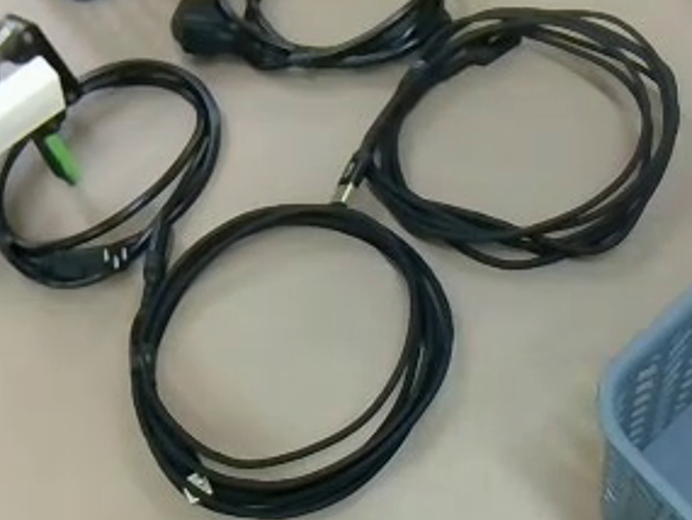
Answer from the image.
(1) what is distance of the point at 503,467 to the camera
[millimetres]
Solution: 396mm
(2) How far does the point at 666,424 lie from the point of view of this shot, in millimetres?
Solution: 385mm
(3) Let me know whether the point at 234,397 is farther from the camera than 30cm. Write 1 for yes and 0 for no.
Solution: 1
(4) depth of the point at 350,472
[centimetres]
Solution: 39.6cm
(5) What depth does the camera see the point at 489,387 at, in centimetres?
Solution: 41.7cm
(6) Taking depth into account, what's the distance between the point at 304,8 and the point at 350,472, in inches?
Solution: 12.5in
